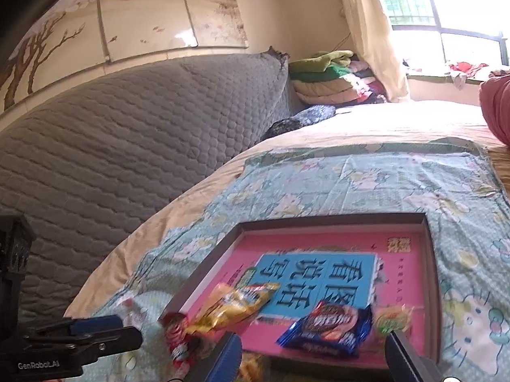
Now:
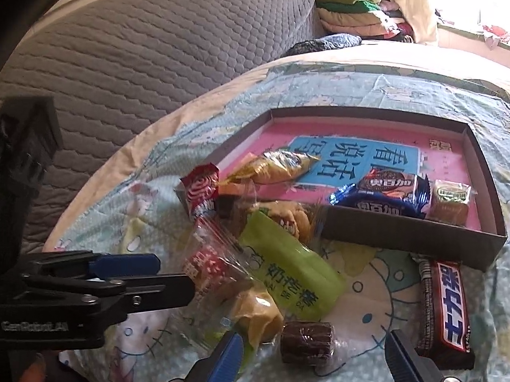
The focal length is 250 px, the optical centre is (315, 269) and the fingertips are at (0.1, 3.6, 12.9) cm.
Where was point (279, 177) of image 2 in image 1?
[238, 318]
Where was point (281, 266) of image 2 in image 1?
out of view
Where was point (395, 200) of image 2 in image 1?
[331, 342]
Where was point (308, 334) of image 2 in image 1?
out of view
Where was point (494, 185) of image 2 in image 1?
[447, 288]
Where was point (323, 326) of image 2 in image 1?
out of view
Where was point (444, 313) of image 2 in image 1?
out of view
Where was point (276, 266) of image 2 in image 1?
out of view
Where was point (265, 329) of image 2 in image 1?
out of view
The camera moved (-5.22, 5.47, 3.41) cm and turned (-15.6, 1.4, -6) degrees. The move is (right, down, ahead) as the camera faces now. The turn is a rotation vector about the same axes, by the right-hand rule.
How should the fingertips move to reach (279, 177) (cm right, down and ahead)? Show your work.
Same point in image 1: (238, 318)
Lens distortion: too large to triangulate
Depth by eye ≈ 20.4 cm
Right of the camera ≈ -3.1 cm
Down from the camera ≈ -8.0 cm
Offset = (right, down, depth) − fingertips = (-3.1, -8.0, 20.4) − (0.1, 3.6, 12.9) = (-3.2, -11.6, 7.5) cm
Between the fingers? no
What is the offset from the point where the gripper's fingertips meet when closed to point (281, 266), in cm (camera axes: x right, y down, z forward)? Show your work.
Same point in image 1: out of view, so can't triangulate
Depth by eye ≈ 15.5 cm
Right of the camera = (x − centre x) × depth / focal length = (281 − 315) × 15.5 / 250 = -2.1 cm
Down from the camera = (y − centre y) × depth / focal length = (266 − 269) × 15.5 / 250 = -0.2 cm
Offset = (right, down, depth) − fingertips = (-2.1, -0.2, 15.5) − (0.1, 3.6, 12.9) = (-2.2, -3.8, 2.6) cm
Between the fingers? no
